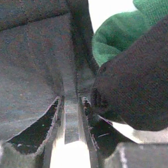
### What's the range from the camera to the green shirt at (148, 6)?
0.079 m

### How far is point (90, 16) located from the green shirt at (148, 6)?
0.054 m

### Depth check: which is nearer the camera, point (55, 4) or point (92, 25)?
point (55, 4)

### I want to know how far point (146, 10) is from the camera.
0.080 m

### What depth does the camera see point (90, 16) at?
0.129 m

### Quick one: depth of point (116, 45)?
0.126 m

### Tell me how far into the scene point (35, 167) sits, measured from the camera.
0.073 m

